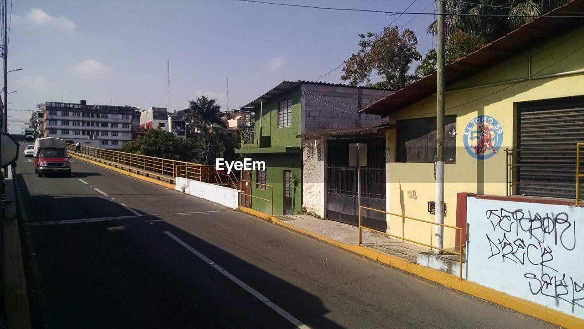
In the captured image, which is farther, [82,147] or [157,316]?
[82,147]

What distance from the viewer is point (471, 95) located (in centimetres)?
934

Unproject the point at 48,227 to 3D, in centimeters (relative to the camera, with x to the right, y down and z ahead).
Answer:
(-696, 180, 1105)

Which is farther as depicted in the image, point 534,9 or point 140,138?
point 140,138

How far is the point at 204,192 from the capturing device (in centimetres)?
1850

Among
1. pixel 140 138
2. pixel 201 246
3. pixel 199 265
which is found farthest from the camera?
pixel 140 138

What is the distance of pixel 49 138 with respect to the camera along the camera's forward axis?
2903 centimetres

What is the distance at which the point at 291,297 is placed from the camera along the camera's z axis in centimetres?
652

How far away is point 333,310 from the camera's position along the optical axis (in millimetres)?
6074

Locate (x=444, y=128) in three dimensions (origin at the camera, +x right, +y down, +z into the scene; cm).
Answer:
(364, -85, 923)

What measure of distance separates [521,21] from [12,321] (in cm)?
1761

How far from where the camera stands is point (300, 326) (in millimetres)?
5453

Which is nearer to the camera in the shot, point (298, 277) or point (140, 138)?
point (298, 277)

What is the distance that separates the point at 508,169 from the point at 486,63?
2476 millimetres

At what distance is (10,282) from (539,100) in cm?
1037

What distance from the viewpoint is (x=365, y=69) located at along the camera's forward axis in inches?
1059

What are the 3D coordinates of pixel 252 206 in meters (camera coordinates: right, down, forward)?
(-2.32, 2.47, 22.48)

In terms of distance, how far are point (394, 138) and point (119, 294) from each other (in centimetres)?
835

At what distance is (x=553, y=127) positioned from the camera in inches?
314

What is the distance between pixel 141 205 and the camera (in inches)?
612

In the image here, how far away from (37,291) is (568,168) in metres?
10.1

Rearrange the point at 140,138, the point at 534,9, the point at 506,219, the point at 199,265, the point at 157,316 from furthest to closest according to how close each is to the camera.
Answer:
the point at 140,138, the point at 534,9, the point at 199,265, the point at 506,219, the point at 157,316

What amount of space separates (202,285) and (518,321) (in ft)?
17.0
